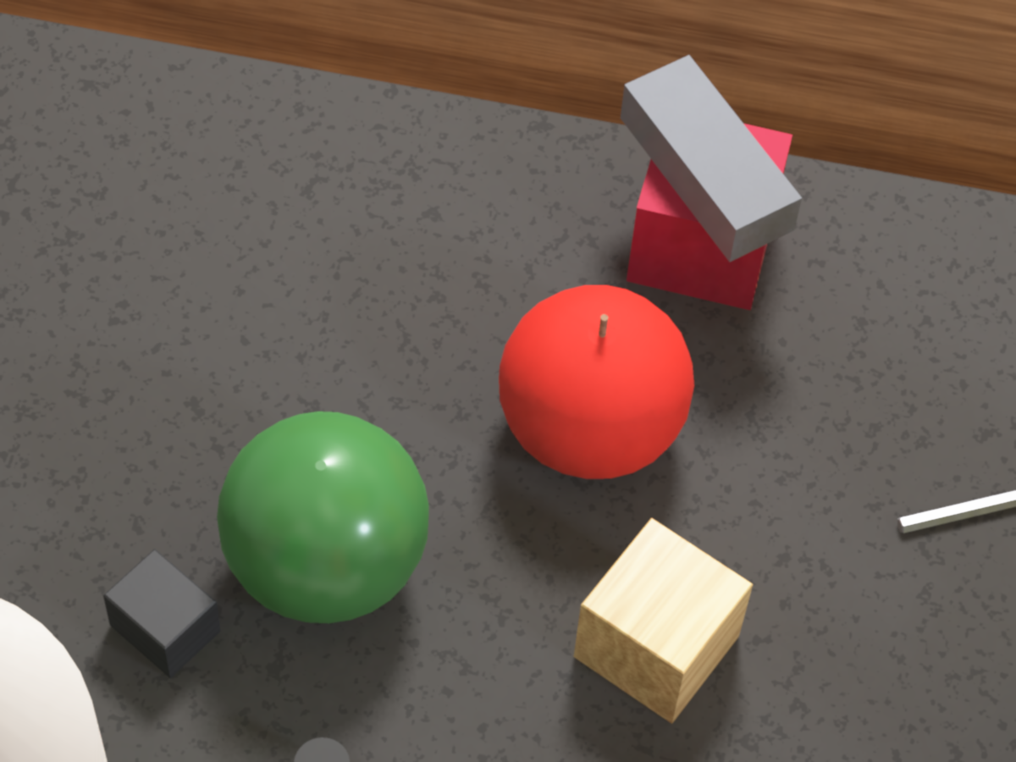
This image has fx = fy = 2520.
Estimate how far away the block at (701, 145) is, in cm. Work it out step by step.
True size ≈ 7.3 cm
Edges: (647, 74), (773, 239)
Size in the image = sqrt((773 - 647)^2 + (239 - 74)^2) = 208 px
Distance = focal length * true size / size in the image = 2520 * 7.3 / 208 = 88.4 cm
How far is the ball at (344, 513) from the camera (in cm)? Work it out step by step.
True size ≈ 6.7 cm
Edges: (219, 532), (427, 502)
Size in the image = sqrt((427 - 219)^2 + (532 - 502)^2) = 210 px
Distance = focal length * true size / size in the image = 2520 * 6.7 / 210 = 80.4 cm
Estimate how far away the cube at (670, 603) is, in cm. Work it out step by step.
True size ≈ 5.4 cm
Edges: (615, 685), (705, 553)
Size in the image = sqrt((705 - 615)^2 + (685 - 553)^2) = 160 px
Distance = focal length * true size / size in the image = 2520 * 5.4 / 160 = 85.0 cm
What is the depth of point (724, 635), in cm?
81.2
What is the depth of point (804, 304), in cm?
90.7
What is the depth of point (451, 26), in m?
1.167
